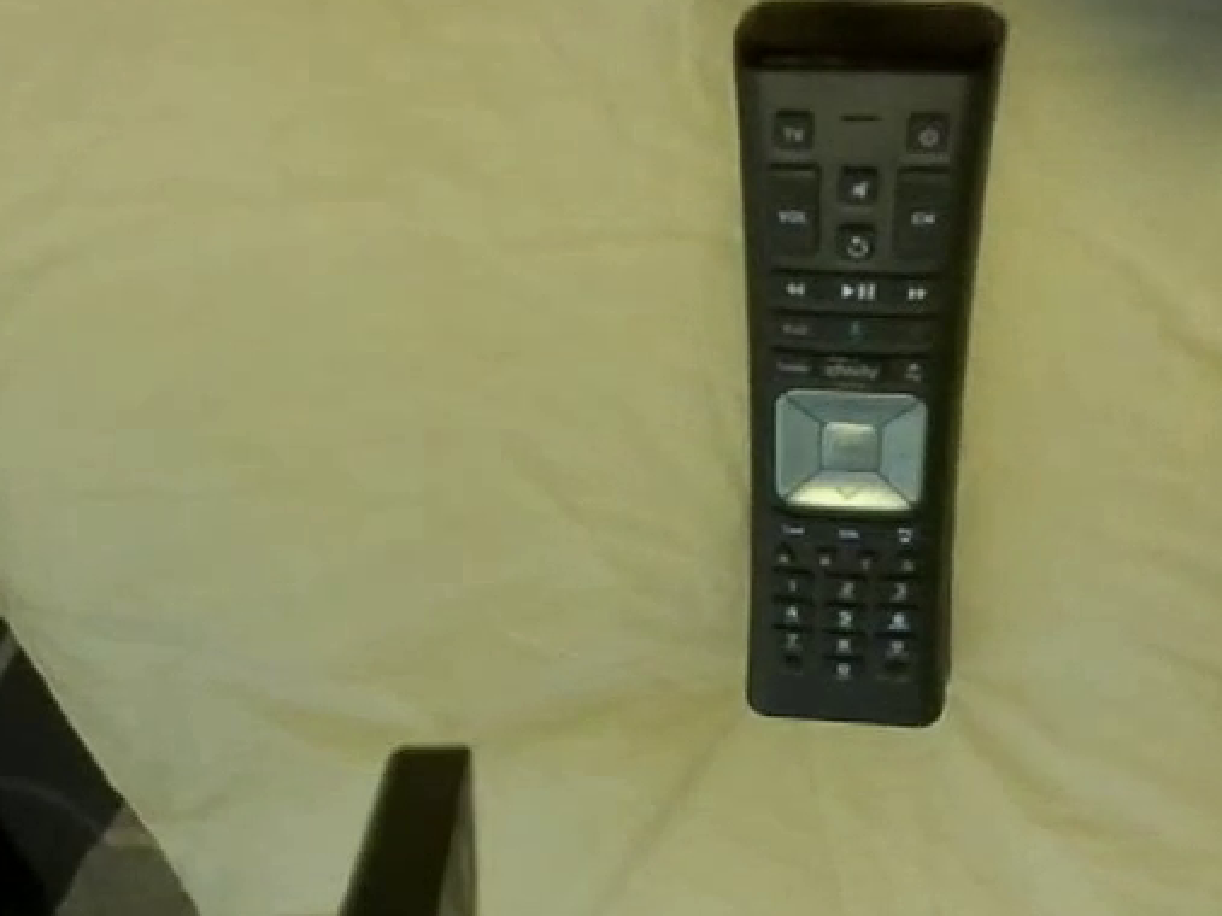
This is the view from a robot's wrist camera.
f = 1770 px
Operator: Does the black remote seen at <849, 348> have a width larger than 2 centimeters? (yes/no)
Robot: Yes.
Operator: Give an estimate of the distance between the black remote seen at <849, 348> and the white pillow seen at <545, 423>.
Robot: About 8.3 centimeters.
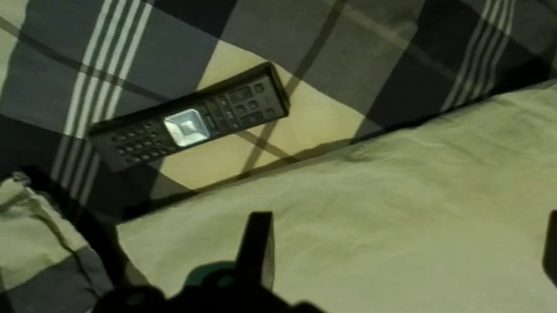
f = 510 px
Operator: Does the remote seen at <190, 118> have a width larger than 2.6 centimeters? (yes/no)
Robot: Yes.
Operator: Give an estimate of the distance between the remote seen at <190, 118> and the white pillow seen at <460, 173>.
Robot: About 25.5 centimeters.
